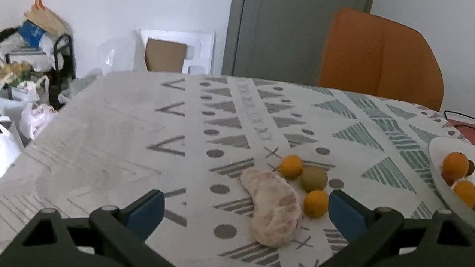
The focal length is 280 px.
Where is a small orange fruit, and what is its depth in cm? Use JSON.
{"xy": [291, 167], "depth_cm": 27.7}
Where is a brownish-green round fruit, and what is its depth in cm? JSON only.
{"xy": [314, 178], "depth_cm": 26.4}
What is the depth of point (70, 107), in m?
0.330
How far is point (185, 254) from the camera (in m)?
0.188
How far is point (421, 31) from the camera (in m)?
1.141
